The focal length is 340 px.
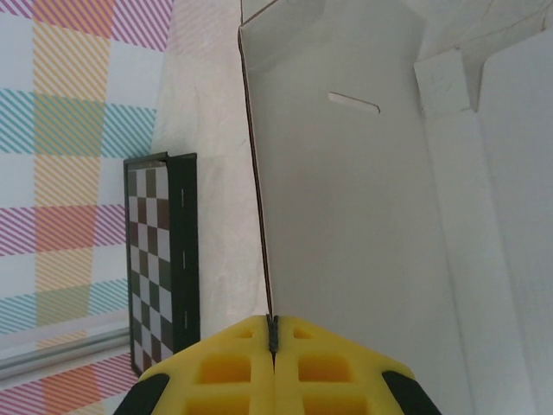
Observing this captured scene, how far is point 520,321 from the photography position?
0.15 metres

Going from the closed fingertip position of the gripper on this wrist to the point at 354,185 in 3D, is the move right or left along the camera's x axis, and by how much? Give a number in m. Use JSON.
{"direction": "right", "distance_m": 0.034}

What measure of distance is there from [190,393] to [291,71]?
11.1cm

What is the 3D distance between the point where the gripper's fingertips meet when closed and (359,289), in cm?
5.5

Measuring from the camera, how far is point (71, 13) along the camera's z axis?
0.42 metres

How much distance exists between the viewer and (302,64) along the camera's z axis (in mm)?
130

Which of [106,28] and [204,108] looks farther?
[106,28]

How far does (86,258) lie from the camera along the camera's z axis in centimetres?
61.1

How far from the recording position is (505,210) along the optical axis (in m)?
0.15

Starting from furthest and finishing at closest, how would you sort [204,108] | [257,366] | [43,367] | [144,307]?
[43,367], [144,307], [204,108], [257,366]

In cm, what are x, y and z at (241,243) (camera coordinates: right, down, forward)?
(-3.3, 3.8, 37.2)

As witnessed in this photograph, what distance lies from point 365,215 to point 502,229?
67 mm

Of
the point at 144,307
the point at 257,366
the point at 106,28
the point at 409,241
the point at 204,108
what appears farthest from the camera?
the point at 144,307

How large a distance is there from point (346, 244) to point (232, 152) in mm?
265

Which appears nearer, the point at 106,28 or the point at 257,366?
the point at 257,366

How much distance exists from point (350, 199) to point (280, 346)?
0.262ft

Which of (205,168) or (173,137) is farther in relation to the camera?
(173,137)

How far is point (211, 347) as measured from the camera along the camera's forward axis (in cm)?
7.3

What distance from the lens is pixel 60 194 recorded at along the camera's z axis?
529mm

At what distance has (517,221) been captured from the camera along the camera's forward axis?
15.0cm

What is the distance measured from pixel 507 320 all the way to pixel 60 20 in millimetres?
540

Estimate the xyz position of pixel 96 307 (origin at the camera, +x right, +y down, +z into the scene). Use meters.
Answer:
(-0.353, 0.199, 0.678)

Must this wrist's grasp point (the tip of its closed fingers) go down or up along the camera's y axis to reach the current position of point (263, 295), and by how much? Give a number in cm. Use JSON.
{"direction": "down", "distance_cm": 5.3}

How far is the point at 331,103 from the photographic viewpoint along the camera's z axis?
13.8 centimetres

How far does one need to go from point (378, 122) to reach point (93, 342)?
767 millimetres

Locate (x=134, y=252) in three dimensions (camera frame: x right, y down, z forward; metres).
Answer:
(-0.217, 0.070, 0.535)

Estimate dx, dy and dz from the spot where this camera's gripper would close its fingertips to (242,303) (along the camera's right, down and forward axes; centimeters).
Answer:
(-3.3, 7.0, 28.3)
